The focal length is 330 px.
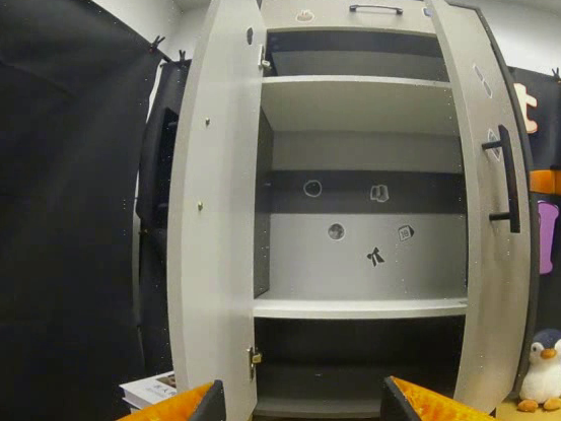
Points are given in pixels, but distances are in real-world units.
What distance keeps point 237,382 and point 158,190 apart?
35.87 inches

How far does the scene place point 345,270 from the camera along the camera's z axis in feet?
2.391

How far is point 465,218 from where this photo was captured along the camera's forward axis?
0.701m

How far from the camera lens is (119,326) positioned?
91.9cm

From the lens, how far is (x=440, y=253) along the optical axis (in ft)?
2.305

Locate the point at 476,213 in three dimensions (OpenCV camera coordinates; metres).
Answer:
(0.195, -0.001, 0.284)

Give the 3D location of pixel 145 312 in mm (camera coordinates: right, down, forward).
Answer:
(-480, 394, 1015)

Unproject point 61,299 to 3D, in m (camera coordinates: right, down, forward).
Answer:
(-0.635, 0.267, 0.742)

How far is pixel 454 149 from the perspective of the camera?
0.726m

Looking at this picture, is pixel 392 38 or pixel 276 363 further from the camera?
pixel 276 363

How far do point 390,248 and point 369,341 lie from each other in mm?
259

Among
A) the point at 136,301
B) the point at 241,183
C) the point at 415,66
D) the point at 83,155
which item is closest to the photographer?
the point at 241,183

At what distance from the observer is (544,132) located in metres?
0.837

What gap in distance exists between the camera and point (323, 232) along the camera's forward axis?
2.440ft

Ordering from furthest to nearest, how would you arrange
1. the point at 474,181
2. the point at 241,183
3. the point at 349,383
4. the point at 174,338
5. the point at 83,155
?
the point at 83,155 → the point at 349,383 → the point at 241,183 → the point at 474,181 → the point at 174,338

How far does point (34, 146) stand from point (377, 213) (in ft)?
3.113

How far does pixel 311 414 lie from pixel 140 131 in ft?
3.974

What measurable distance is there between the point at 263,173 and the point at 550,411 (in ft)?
2.977

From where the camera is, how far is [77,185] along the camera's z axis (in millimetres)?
858

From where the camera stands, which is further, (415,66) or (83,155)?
(83,155)

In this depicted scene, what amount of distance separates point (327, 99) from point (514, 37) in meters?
1.596

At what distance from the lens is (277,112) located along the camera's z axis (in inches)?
26.52

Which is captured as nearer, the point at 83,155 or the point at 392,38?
the point at 392,38
